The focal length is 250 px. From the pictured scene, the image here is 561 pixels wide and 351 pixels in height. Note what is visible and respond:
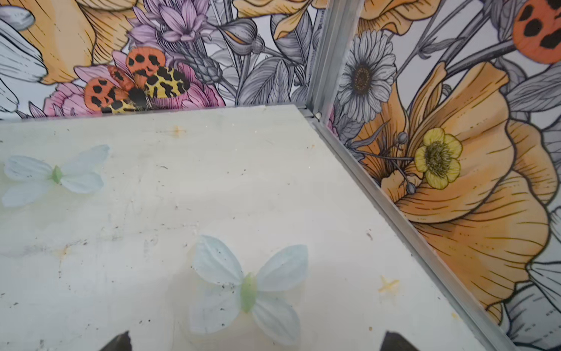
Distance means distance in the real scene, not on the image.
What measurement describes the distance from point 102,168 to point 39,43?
183mm

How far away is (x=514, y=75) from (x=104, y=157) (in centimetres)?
41.7

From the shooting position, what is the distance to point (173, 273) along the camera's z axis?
198 mm

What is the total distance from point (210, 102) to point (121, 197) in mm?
242

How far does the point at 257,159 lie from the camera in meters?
0.33

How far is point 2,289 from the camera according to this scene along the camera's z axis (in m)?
0.17

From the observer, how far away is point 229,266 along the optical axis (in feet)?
0.70

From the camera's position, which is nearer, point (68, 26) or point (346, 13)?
point (68, 26)

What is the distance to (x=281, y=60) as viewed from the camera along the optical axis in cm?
44.8

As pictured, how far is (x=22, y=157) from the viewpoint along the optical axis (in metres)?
0.27

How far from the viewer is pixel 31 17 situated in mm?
295

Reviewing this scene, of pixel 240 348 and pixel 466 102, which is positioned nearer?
pixel 240 348

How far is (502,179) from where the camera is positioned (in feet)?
0.85

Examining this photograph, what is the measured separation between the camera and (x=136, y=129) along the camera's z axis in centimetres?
33.5

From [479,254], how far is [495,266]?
0.02 meters

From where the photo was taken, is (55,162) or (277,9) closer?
(55,162)

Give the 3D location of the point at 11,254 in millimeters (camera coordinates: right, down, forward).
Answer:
(-225, 61, 185)

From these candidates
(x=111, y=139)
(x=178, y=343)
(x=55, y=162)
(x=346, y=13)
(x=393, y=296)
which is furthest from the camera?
(x=346, y=13)

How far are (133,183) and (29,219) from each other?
0.09 meters

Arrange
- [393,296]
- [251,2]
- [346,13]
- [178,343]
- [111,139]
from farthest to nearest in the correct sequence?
1. [346,13]
2. [251,2]
3. [111,139]
4. [393,296]
5. [178,343]

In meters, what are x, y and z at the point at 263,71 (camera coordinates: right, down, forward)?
(-0.032, -0.162, 0.447)

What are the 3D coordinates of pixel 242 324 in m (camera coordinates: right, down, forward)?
(-0.029, 0.105, 0.179)

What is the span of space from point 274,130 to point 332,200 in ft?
0.47
